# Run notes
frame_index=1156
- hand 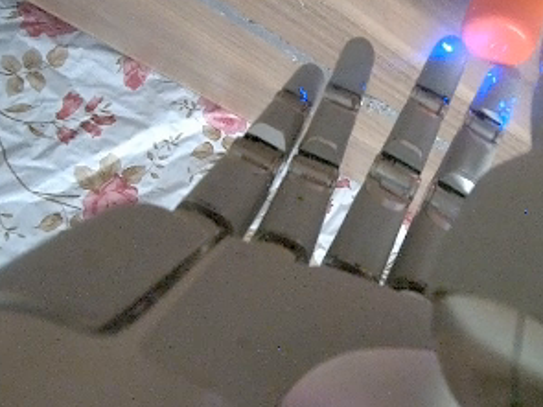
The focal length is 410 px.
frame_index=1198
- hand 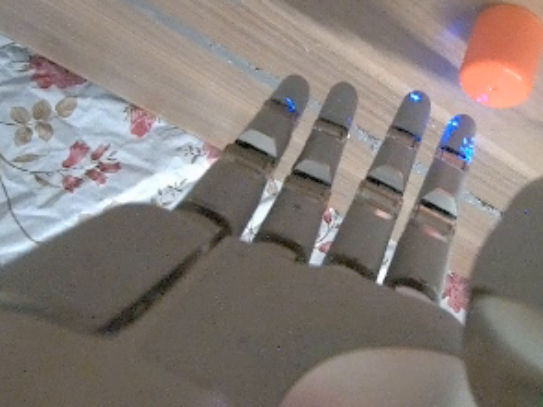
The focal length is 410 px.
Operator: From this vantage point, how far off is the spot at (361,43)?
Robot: 194 millimetres
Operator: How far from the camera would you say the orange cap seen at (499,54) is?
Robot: 126 millimetres
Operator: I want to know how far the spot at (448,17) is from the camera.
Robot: 149 millimetres
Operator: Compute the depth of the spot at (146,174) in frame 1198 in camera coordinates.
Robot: 522 millimetres
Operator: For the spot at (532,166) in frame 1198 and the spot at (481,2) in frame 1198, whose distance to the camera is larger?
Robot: the spot at (532,166) in frame 1198
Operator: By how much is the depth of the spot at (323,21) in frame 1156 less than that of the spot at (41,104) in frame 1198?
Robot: 295 millimetres
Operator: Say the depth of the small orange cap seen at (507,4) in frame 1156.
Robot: 108 millimetres
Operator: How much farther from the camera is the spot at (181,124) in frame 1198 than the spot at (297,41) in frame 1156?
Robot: 237 millimetres
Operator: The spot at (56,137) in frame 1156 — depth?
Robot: 507 millimetres
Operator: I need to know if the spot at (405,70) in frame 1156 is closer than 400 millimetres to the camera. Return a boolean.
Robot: true
